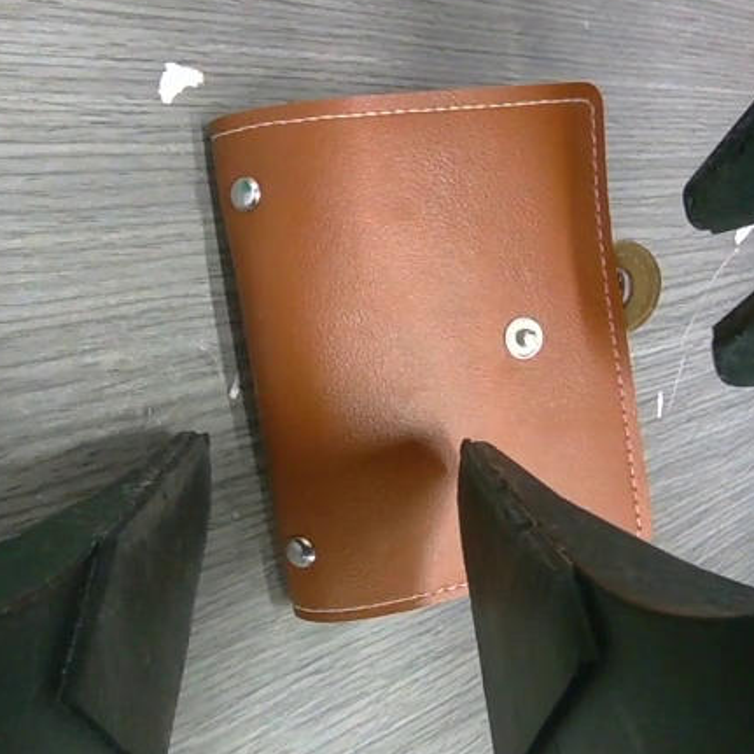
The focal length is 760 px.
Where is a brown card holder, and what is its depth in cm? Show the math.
Location: (417, 209)
Opposite edges: (403, 94), (463, 593)
Size in pixels = √((463 − 403)² + (593 − 94)²) = 503 px
Physical size ≈ 10.3 cm
Depth = focal length × physical size ÷ size in pixels = 760 × 10.3 ÷ 503 = 15.6 cm
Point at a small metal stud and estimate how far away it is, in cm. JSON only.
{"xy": [247, 189], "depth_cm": 14.6}
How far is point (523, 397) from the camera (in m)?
0.161
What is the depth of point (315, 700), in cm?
17.0
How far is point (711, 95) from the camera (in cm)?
26.8
